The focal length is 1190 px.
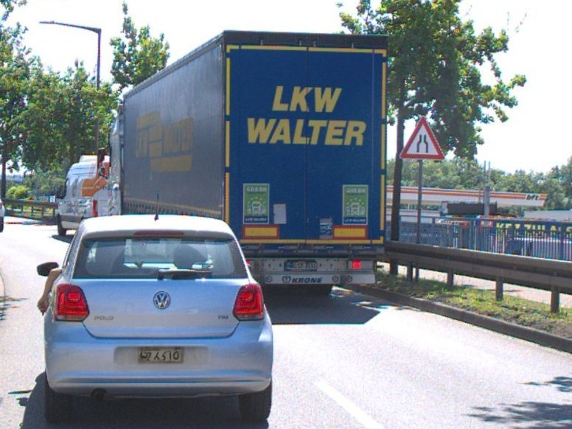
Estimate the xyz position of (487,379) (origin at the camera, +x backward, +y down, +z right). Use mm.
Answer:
(-10969, 1422, 1808)

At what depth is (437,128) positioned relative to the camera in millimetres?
24196

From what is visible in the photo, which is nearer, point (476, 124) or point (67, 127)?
point (476, 124)

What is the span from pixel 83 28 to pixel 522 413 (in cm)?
4598

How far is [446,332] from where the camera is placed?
15.1m

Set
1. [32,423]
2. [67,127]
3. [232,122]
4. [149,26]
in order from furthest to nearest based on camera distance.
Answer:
[67,127], [149,26], [232,122], [32,423]

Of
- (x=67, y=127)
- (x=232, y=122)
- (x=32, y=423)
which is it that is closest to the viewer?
(x=32, y=423)

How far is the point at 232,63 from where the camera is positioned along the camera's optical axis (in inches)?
698

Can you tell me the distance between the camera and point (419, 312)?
58.1 ft

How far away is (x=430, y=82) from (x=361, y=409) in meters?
13.8

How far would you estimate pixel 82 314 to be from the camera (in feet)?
26.7

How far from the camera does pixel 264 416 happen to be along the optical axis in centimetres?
849

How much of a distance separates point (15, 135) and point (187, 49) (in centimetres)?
5077

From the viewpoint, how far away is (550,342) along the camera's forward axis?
46.2 ft

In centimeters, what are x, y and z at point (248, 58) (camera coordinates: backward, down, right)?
(-1782, -222, -56)

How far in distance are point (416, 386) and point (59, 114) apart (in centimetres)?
4942

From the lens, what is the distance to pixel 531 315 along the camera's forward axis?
15082 mm

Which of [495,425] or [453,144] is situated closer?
[495,425]

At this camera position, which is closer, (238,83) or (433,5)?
(238,83)

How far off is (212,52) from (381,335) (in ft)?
20.2

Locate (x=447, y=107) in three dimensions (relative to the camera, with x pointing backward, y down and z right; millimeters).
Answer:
(-22094, -1872, 2935)

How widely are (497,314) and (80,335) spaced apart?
29.6 feet

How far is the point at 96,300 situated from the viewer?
8029 mm
